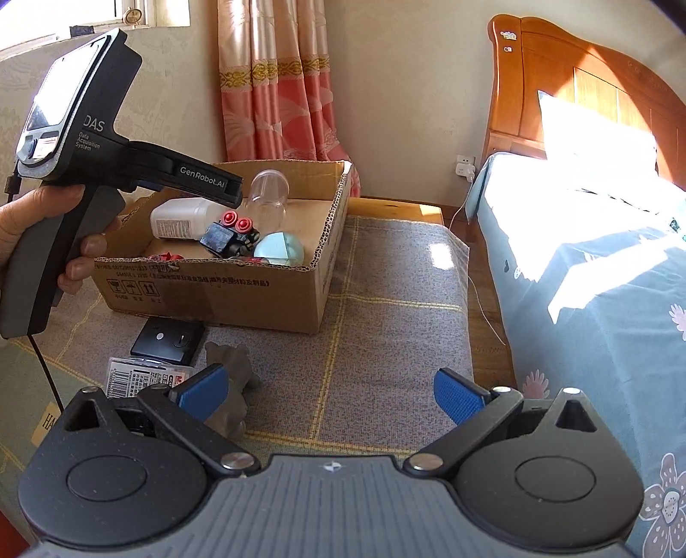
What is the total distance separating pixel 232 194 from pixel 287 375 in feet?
0.488

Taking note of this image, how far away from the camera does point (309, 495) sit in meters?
0.045

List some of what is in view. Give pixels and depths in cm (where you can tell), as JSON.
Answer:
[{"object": "box", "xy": [275, 296], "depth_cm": 25.4}, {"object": "mat", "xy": [386, 309], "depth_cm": 30.9}, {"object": "grey toy", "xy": [234, 378]}]

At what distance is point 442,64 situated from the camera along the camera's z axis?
101.7 centimetres

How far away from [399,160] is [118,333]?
4.462ft

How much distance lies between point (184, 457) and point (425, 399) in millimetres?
215

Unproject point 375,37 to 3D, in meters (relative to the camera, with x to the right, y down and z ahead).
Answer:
(0.180, -1.049, 0.987)

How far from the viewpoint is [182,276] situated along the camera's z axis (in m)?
0.253

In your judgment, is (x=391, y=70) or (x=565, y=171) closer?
(x=565, y=171)

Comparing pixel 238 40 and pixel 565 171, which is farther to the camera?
pixel 565 171

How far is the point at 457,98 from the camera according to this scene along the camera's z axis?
3.630 ft

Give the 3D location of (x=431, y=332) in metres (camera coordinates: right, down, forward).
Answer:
(0.092, 0.036, 0.286)

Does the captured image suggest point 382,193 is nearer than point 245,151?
No

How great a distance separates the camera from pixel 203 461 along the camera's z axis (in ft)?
0.182

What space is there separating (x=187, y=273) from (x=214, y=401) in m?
0.167

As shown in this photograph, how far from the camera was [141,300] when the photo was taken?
0.285 meters

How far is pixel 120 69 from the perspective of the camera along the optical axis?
0.116 metres

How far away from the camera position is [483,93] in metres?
1.063
